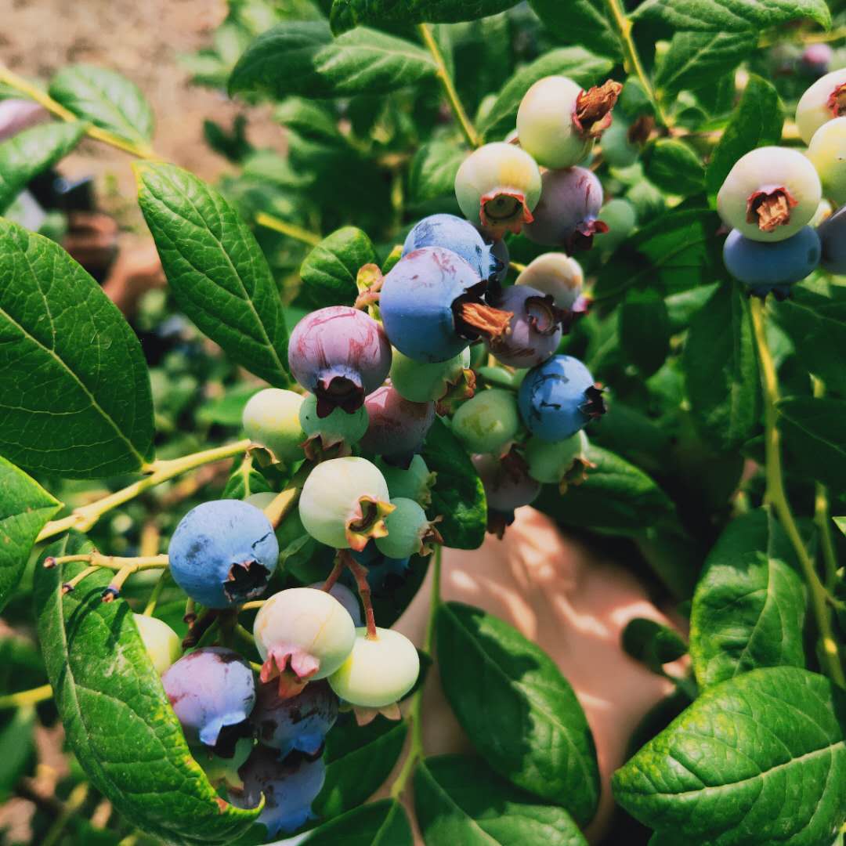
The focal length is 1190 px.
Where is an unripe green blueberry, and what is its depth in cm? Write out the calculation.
Pixel: (563, 119)
Edge pixels: (521, 146), (620, 84)
Span in pixels = sqrt((620 - 521)**2 + (146 - 84)**2) = 117 px
True span ~ 1.5 cm
Distance = focal length * true span / span in pixels = 1190 * 1.5 / 117 = 15.3 cm
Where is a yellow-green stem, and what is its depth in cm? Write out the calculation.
Pixel: (138, 487)
Edge pixels: (36, 538), (247, 438)
Span in pixels = sqrt((247 - 36)**2 + (538 - 438)**2) = 233 px
True span ~ 3.3 cm
Distance = focal length * true span / span in pixels = 1190 * 3.3 / 233 = 16.9 cm
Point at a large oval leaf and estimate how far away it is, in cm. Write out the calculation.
Pixel: (517, 709)
Edge pixels: (442, 605), (593, 814)
Span in pixels = sqrt((593 - 442)**2 + (814 - 605)**2) = 258 px
True span ~ 4.1 cm
Distance = focal length * true span / span in pixels = 1190 * 4.1 / 258 = 18.9 cm
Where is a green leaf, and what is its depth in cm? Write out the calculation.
Pixel: (215, 269)
Edge pixels: (147, 162), (284, 386)
Span in pixels = sqrt((284 - 147)**2 + (386 - 162)**2) = 263 px
True span ~ 3.7 cm
Distance = focal length * true span / span in pixels = 1190 * 3.7 / 263 = 16.7 cm
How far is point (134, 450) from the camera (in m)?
0.167
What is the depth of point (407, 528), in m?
0.144
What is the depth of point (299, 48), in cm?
19.1
